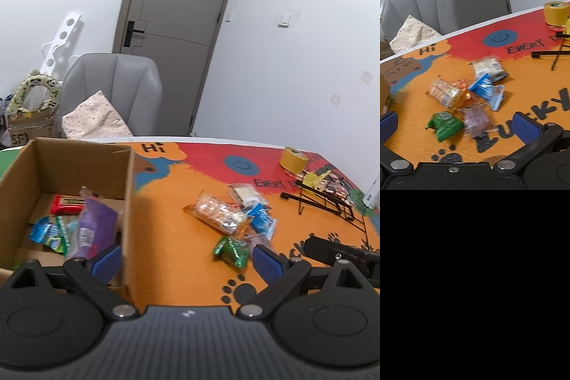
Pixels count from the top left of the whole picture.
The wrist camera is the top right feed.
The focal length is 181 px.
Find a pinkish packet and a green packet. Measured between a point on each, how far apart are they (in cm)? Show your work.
Pinkish packet: pixel (476, 120), depth ≈ 25.8 cm
Green packet: pixel (445, 124), depth ≈ 26.1 cm
Difference in the image plane ≈ 4.7 cm
Depth difference = 26.1 - 25.8 = 0.3 cm
Straight-line distance = √(difference in the image plane² + depth difference²) = √(4.7² + 0.3²) = 4.7 cm
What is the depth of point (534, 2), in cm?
133.3
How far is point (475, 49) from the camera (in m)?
0.46
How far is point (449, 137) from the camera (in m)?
0.28
